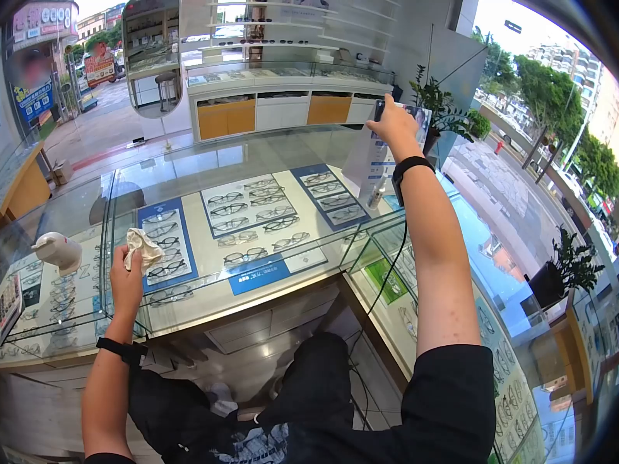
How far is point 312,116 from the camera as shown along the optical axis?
2.545 meters

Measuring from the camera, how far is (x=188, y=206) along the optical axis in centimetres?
81.3

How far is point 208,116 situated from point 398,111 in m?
2.057

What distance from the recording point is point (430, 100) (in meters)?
1.943

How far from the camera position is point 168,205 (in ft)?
2.624

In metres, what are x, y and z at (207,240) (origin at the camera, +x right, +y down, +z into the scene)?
(-0.340, 0.027, 0.743)

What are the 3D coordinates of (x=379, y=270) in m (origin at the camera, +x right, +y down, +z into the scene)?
(0.241, 0.131, 0.790)

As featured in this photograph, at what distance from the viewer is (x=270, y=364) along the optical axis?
1091mm

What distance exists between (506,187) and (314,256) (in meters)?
5.918

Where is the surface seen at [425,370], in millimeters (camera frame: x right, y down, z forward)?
(137, 155, 214)

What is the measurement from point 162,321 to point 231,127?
211.5 cm

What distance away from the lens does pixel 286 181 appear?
3.209ft

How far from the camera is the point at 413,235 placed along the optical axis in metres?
0.349

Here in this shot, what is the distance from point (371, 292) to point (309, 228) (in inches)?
12.07

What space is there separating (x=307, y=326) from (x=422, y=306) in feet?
3.571

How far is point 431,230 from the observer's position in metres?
0.306

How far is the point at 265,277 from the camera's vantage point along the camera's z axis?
2.304 ft
